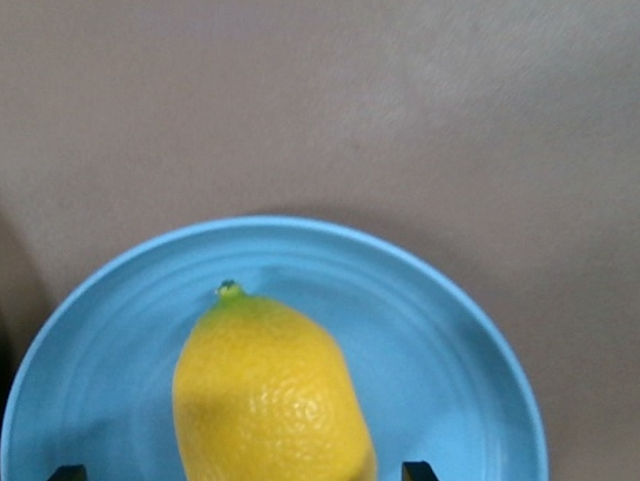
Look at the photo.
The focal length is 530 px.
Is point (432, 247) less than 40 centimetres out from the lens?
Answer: yes
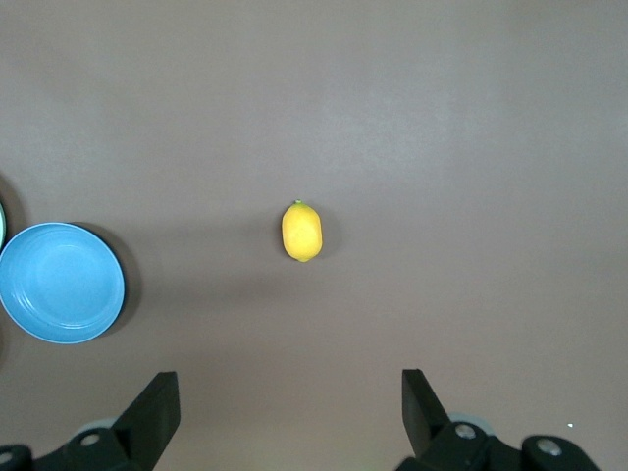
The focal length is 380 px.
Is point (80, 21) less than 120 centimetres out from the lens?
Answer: yes
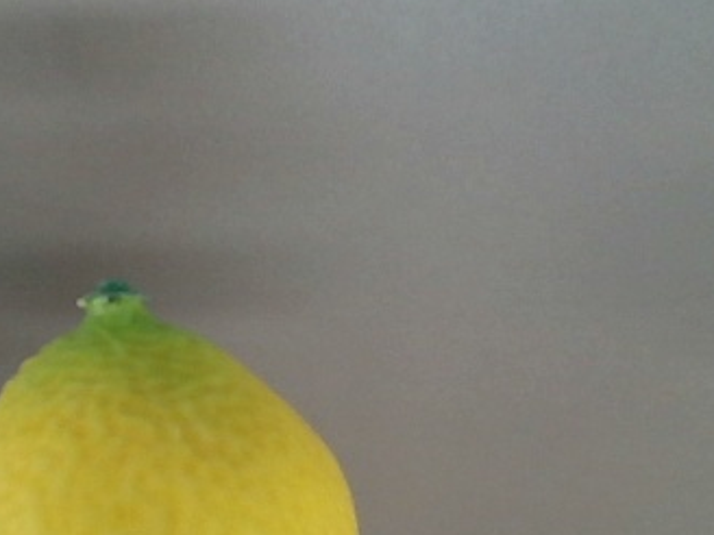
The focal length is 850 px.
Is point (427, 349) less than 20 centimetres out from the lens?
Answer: no
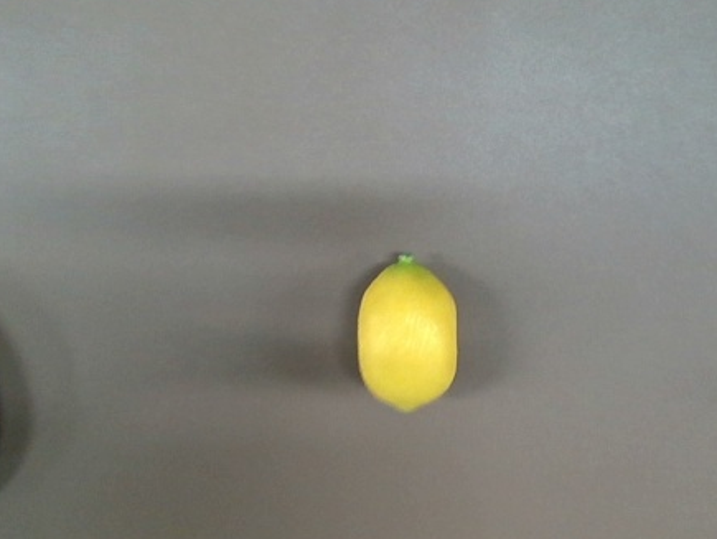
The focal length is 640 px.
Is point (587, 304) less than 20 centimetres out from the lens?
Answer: no
